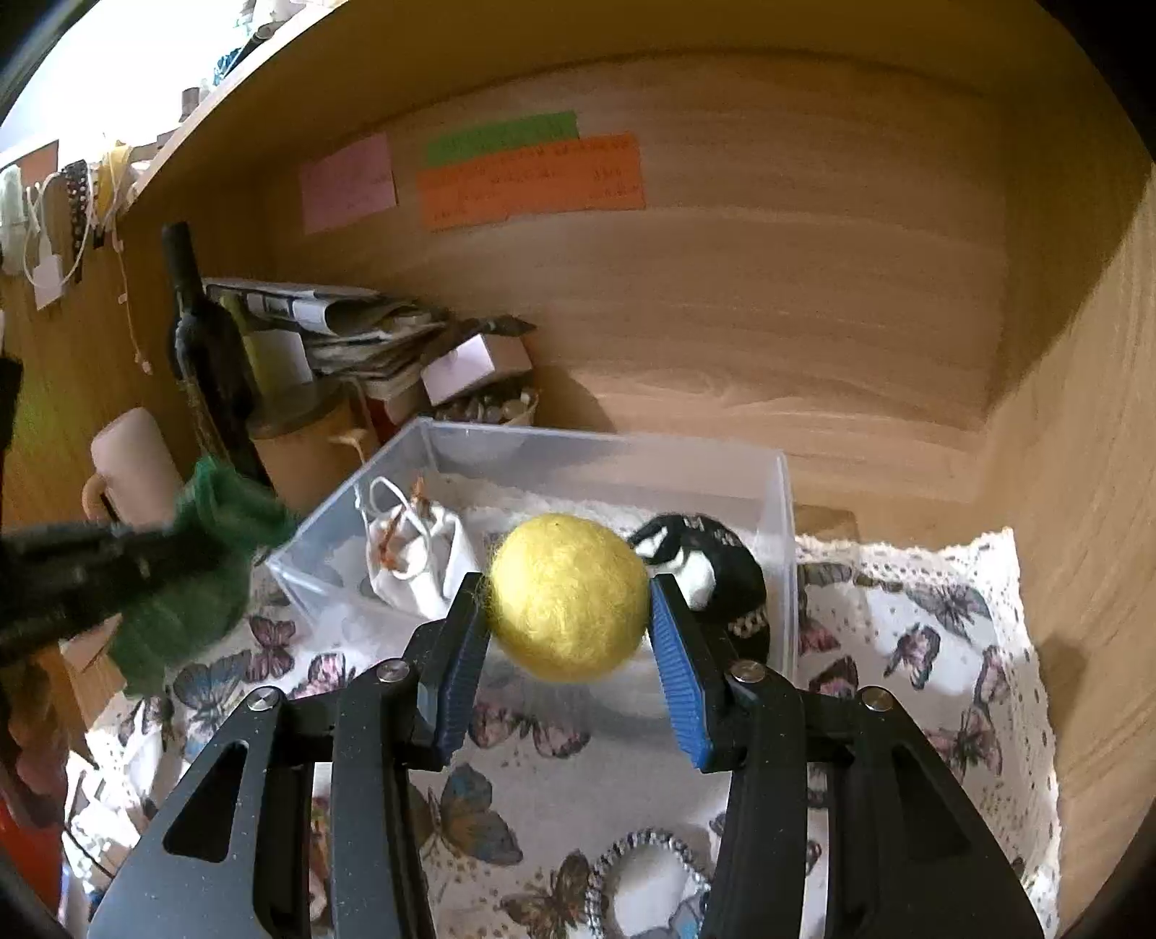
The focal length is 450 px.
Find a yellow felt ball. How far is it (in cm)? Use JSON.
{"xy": [568, 596], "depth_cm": 10.4}
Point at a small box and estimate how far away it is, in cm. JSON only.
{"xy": [470, 365], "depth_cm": 34.9}
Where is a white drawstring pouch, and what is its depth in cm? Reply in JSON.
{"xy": [416, 557], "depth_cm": 25.6}
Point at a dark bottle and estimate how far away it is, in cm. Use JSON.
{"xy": [203, 340], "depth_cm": 25.6}
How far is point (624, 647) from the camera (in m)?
0.106
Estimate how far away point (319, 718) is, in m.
0.065
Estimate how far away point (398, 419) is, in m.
0.372
